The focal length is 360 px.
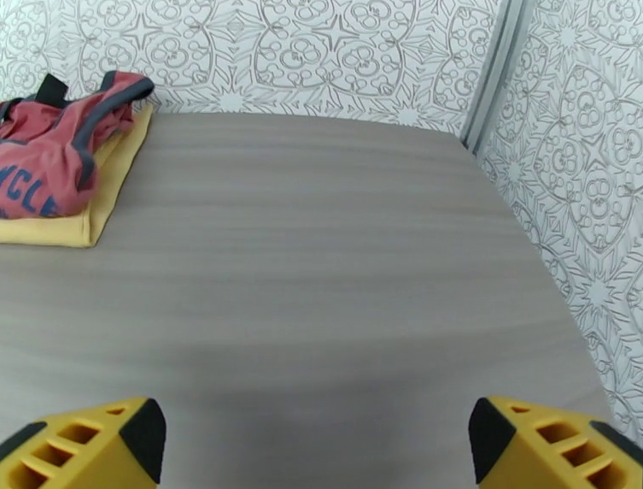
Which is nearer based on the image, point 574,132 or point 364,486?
point 364,486

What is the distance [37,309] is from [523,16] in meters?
0.611

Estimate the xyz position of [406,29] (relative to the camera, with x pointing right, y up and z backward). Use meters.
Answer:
(0.106, 0.269, -0.380)

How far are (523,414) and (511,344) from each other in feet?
0.589

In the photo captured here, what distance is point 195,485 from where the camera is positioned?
0.454 ft

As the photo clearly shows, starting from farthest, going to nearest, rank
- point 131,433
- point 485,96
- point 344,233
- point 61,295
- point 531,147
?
point 485,96 > point 531,147 > point 344,233 > point 61,295 > point 131,433

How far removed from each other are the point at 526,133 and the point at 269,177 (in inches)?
13.02

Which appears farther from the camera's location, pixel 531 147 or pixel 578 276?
pixel 531 147

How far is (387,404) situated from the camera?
0.616 ft

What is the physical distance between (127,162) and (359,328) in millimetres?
268

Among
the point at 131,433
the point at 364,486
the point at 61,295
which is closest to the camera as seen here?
the point at 131,433

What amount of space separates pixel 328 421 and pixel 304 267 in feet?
0.369

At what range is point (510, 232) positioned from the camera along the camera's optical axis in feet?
1.067

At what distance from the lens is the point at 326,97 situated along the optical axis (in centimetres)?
44.1

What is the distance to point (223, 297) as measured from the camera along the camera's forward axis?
0.740 feet

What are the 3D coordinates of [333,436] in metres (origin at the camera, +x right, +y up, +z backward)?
(0.006, -0.101, -0.171)

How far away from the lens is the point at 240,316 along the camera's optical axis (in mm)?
217

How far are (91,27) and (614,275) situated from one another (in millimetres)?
671

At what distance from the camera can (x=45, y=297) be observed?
0.639 ft

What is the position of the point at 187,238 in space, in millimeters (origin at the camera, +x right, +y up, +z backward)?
(-101, 5, -258)

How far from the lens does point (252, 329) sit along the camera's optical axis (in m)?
0.212

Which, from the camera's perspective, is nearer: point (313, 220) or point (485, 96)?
point (313, 220)

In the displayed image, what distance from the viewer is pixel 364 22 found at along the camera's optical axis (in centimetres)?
37.3
